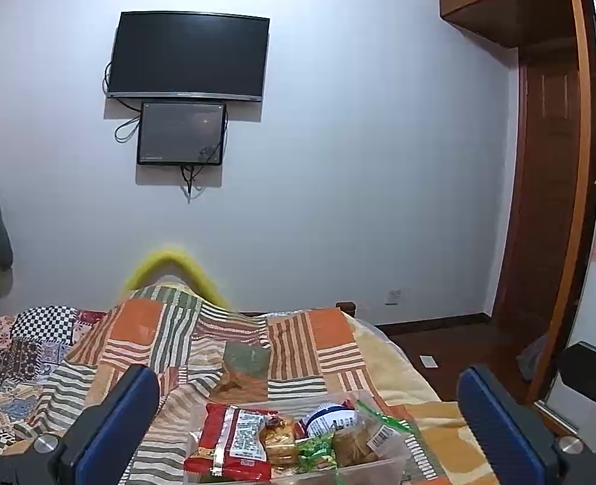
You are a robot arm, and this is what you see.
1. Distance from camera: which is greater, the TV at 189,57 or the small green packet at 318,452?
the TV
2. Can you tell how far the golden-brown packet at 280,443 is from the camera? Measure in m.
0.38 meters
3. how far past pixel 583,333 is pixel 440,167, depth-wise
Measure in m.
0.97 meters
4. Relative to the red packet at 233,443, how far back does pixel 380,289 sit? Measure in m.
1.74 meters
5. What depth would a depth sensor at the camera report for the smaller screen at 183,134? Measure in m.
1.52 meters
6. Using depth, how far is the smaller screen at 183,134 from the barcode label at 376,439? Measure in m.
1.49 meters
7. Tell me if the barcode label at 376,439 is nearer to the camera than 0.2 meters.
no
